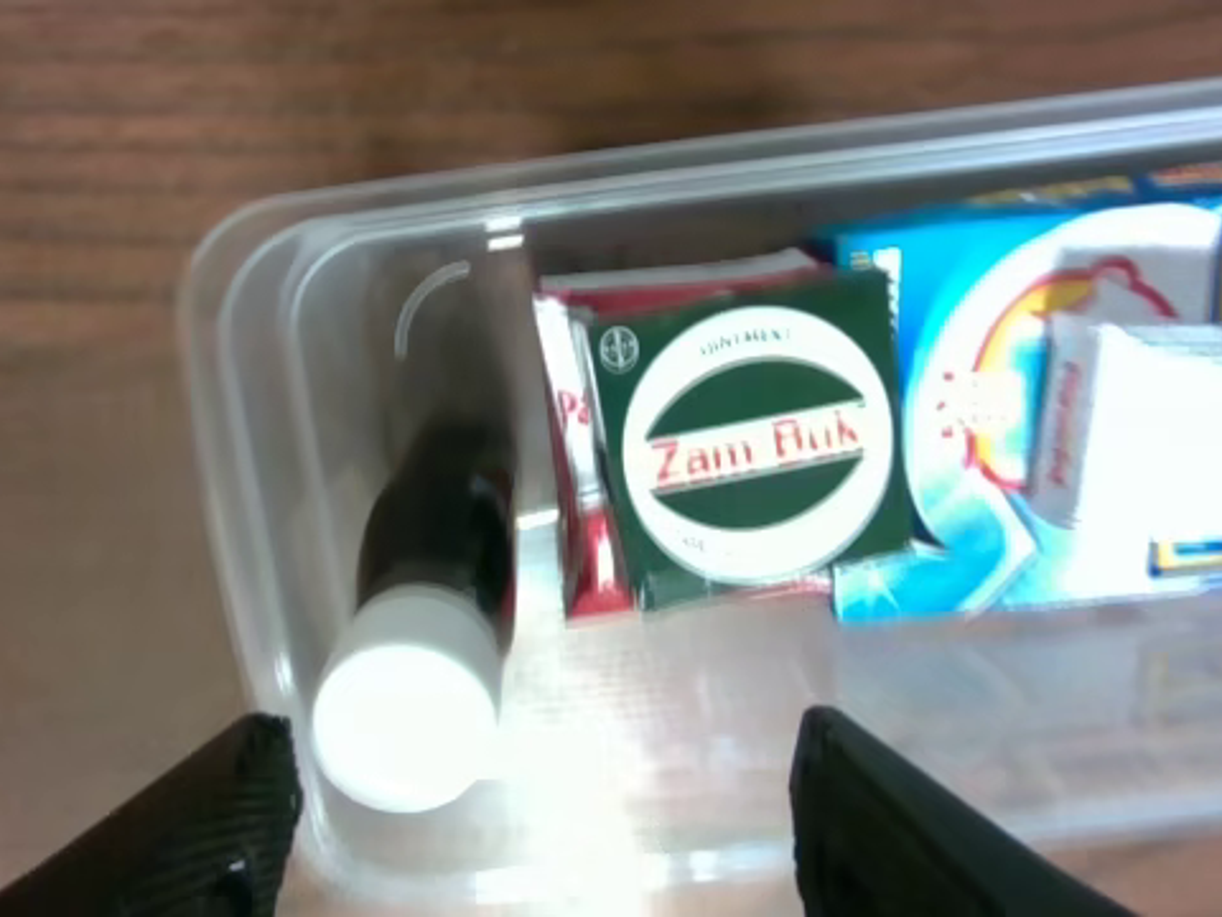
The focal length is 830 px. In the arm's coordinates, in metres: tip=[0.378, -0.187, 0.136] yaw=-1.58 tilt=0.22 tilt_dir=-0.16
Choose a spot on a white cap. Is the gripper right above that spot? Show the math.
White cap: at (406, 704)
Where the gripper would land: (504, 460)
Error right in the picture ≈ -0.017 m
Error up in the picture ≈ -0.012 m
Picture right, in the arm's axes = (cos(yaw), sin(yaw)) = (cos(-1.58), sin(-1.58)) = (-0.009, -1.000)
Picture up, in the arm's axes = (-sin(yaw), cos(yaw)) = (1.000, -0.009)
Move = error right × picture right + error up × picture up = -0.017 × (-0.009, -1.000) + (-0.012) × (1.000, -0.009) = (-0.012, 0.017) m
Goal = tip + move = (0.378, -0.187) + (-0.012, 0.017) = (0.366, -0.170) m
Distance to move = √((-0.012)² + 0.017²) = 0.021 m
Lined up (within 0.02 m)? 0.021 ≥ 0.02, so no
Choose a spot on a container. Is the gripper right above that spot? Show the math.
Container: at (1113, 722)
Where the gripper would land: (504, 460)
Error right in the picture ≈ 0.196 m
Error up in the picture ≈ -0.086 m
Picture right, in the arm's axes = (cos(yaw), sin(yaw)) = (cos(-1.58), sin(-1.58)) = (-0.009, -1.000)
Picture up, in the arm's axes = (-sin(yaw), cos(yaw)) = (1.000, -0.009)
Move = error right × picture right + error up × picture up = 0.196 × (-0.009, -1.000) + (-0.086) × (1.000, -0.009) = (-0.088, -0.195) m
Goal = tip + move = (0.378, -0.187) + (-0.088, -0.195) = (0.290, -0.382) m
Distance to move = √((-0.088)² + (-0.195)²) = 0.214 m
Lined up (within 0.02 m)? 0.214 ≥ 0.02, so no
